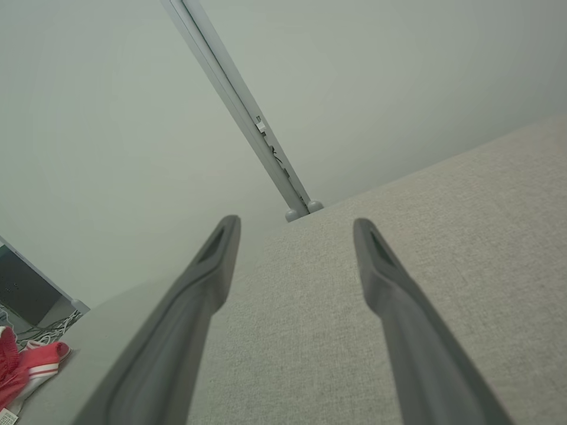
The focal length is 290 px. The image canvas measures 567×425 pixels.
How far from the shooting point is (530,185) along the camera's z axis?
265 millimetres

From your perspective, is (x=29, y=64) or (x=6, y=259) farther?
(x=6, y=259)

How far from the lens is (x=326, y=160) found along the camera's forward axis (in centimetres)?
69.5

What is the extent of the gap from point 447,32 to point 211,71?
48.4cm

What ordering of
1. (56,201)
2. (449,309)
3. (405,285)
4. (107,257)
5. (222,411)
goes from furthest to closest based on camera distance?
(107,257)
(56,201)
(222,411)
(449,309)
(405,285)

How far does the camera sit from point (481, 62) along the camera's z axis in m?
0.534

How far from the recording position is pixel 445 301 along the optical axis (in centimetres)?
21.5

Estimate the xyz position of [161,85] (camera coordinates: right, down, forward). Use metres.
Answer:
(-0.276, -0.288, 0.650)

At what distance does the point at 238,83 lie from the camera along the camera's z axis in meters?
0.631

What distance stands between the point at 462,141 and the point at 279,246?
1.660ft

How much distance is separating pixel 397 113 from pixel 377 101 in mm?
53

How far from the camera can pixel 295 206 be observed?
2.572ft

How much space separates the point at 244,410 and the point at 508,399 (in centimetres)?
18.7

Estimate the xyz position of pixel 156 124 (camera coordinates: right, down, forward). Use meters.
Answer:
(-0.308, -0.213, 0.702)

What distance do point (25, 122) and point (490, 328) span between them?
103.1 centimetres

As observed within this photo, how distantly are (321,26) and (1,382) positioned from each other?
2.627 feet

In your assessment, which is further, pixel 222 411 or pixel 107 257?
pixel 107 257

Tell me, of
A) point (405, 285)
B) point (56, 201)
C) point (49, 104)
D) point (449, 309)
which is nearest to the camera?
point (405, 285)

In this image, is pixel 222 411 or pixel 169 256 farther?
pixel 169 256

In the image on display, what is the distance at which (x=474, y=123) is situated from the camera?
598 millimetres

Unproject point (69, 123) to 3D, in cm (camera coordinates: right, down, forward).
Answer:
(-54.1, -22.6, 72.9)

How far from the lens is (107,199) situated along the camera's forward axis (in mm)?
843

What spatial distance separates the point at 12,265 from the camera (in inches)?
71.33
